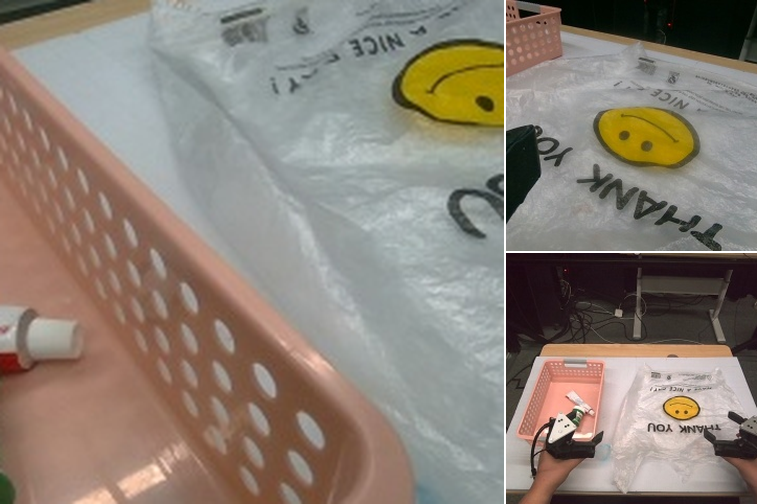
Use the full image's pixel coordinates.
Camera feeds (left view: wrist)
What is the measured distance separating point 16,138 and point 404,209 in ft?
0.580

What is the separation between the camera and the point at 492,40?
0.412 meters

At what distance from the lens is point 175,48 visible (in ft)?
1.295

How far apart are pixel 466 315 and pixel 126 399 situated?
5.38 inches

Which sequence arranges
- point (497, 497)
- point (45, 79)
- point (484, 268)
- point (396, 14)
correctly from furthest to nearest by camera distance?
point (396, 14) > point (45, 79) > point (484, 268) > point (497, 497)

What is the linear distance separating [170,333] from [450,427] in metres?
0.103

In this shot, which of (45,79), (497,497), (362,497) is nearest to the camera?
(362,497)

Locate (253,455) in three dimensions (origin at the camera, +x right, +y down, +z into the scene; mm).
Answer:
(0, 53, 146)

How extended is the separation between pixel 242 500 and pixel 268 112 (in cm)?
22.8

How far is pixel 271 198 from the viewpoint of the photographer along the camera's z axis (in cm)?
27.8

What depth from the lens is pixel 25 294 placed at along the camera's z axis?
228 mm

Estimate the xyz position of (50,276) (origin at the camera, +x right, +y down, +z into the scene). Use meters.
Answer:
(-0.085, 0.010, 0.235)

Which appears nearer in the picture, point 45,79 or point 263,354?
point 263,354

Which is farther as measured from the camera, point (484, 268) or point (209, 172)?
point (209, 172)

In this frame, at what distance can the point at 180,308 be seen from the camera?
14.9 cm

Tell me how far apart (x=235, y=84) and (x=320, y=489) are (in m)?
0.281

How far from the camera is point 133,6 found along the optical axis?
471mm

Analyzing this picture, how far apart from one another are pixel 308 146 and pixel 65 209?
5.87 inches

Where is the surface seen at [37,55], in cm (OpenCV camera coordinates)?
(-15.0, -13.7, 39.0)

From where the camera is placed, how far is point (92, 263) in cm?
20.1

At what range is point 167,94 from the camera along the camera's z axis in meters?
0.349

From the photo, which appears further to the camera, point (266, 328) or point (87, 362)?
point (87, 362)

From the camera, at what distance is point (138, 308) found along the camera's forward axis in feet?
0.582
